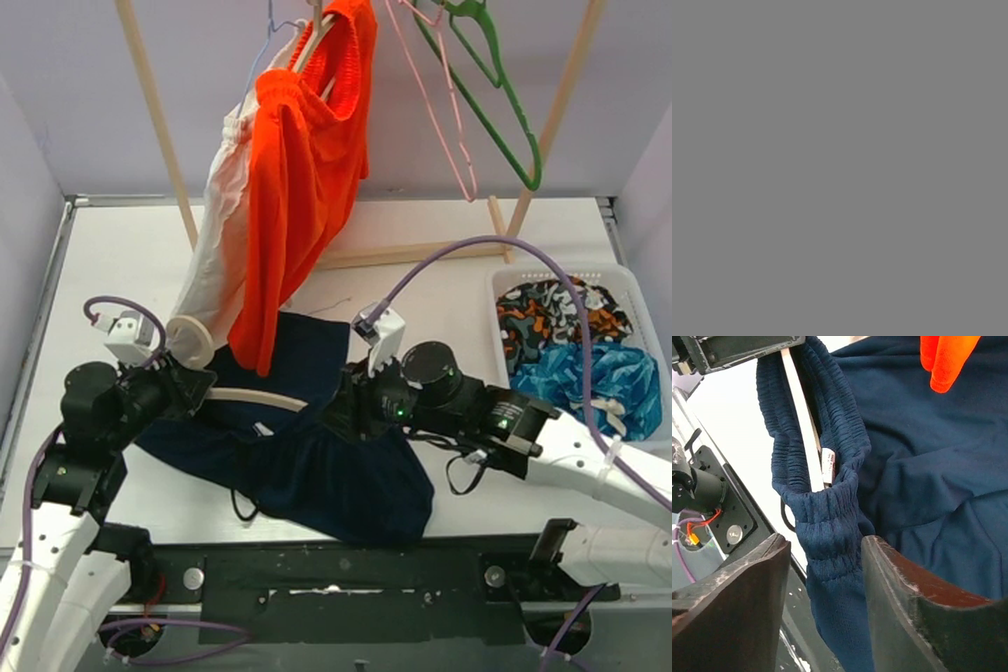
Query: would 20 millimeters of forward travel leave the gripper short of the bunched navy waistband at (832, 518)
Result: Yes.
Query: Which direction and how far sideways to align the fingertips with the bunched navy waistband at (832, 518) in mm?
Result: Right: 4 millimeters.
